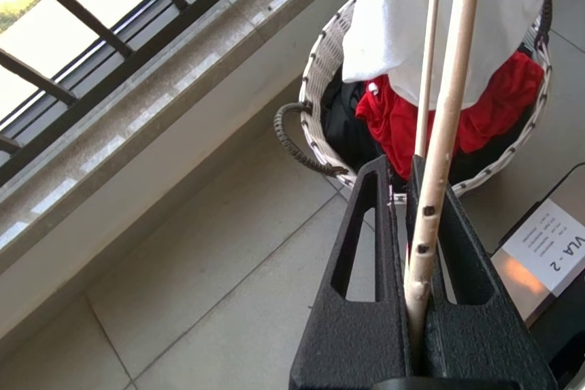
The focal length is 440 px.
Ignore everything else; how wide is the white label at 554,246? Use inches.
4.0 in

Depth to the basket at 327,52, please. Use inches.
29.2 in

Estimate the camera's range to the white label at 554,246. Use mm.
650 mm

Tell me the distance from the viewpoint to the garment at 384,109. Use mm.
670 mm

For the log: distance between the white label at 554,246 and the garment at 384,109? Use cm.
32.2 cm

